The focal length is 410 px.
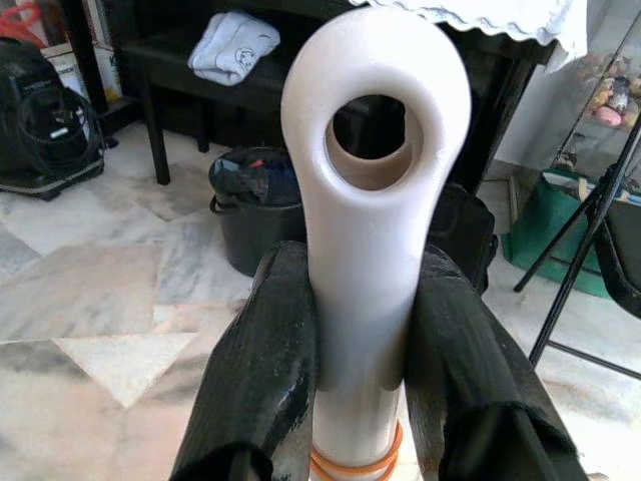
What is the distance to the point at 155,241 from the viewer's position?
3.657ft

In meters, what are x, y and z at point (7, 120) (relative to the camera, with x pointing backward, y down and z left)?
(-1.054, -0.304, 0.823)

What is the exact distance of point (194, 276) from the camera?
3.408 ft

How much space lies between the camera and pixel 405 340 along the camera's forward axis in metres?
0.078

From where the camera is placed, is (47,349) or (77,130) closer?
(47,349)

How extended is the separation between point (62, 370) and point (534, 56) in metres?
1.158

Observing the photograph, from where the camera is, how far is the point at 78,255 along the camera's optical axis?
1046 mm

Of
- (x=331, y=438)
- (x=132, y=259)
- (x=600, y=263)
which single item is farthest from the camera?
(x=132, y=259)

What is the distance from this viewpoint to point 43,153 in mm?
1121

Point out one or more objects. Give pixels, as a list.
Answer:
- broom handle (373,189)

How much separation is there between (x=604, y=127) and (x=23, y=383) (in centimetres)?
160.7

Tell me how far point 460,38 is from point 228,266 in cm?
76.1

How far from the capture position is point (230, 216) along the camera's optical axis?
37.11 inches

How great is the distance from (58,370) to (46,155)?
62.3 centimetres

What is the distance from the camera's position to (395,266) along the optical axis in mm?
66

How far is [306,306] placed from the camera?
0.221 ft

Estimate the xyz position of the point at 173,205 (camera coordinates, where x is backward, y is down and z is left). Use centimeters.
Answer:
(-123.3, -9.8, 45.8)

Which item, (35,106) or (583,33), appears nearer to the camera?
(583,33)
